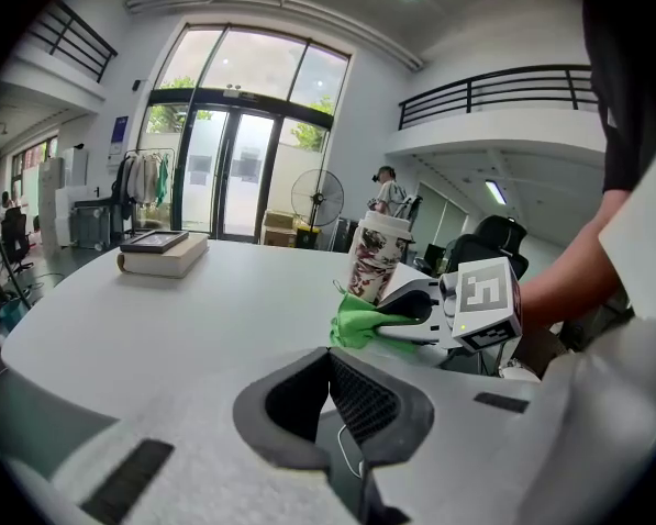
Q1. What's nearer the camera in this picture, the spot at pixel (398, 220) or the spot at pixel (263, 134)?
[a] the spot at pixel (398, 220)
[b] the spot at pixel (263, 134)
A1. a

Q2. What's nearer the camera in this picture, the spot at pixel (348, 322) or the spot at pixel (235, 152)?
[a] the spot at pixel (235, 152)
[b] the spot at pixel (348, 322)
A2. b

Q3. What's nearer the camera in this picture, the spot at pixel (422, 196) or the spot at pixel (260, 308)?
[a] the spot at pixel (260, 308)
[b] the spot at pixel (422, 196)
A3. a

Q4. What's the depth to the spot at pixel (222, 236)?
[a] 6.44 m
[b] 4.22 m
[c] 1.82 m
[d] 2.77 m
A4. d

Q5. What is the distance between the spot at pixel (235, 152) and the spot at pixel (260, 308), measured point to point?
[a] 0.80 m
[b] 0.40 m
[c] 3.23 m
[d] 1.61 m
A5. c

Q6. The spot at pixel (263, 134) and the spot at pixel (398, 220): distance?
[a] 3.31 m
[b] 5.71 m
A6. a

